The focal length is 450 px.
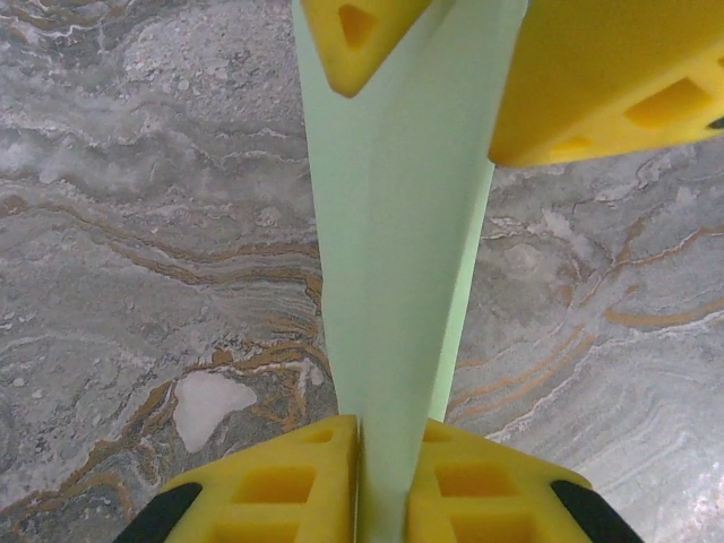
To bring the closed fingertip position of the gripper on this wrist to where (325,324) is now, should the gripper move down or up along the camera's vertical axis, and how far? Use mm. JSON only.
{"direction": "up", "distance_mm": 21}

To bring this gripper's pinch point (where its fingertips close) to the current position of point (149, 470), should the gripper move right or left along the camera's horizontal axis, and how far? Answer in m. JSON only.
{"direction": "left", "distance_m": 0.056}

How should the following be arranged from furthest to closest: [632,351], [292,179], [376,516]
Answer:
[292,179] > [632,351] > [376,516]

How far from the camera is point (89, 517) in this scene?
0.108 meters

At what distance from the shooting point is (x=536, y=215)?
0.122m

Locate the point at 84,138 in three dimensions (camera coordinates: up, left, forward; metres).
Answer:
(0.043, 0.091, 0.142)

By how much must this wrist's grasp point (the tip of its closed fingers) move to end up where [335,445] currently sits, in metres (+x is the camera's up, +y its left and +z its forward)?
(0.006, 0.007, -0.018)

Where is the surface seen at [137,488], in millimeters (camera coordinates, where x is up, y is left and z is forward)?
(-54, 57, 110)

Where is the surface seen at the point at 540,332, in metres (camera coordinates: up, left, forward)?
(-0.015, -0.044, 0.113)

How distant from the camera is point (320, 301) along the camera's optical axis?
120 millimetres

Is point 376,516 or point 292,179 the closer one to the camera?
point 376,516

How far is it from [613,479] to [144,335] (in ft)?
0.407

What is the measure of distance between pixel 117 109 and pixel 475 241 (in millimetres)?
123

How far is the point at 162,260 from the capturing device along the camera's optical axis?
0.417 feet

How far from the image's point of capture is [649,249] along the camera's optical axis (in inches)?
4.62

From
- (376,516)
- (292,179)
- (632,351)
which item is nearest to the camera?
(376,516)

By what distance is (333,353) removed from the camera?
4.56 inches

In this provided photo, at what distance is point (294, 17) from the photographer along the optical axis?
15.0cm

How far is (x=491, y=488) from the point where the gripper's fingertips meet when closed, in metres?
0.030

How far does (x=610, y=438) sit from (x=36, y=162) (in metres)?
0.184

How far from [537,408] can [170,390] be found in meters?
0.094

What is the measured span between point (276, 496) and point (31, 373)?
9.2 cm

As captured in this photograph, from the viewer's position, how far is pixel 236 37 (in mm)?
149

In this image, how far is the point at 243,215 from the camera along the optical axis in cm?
12.9
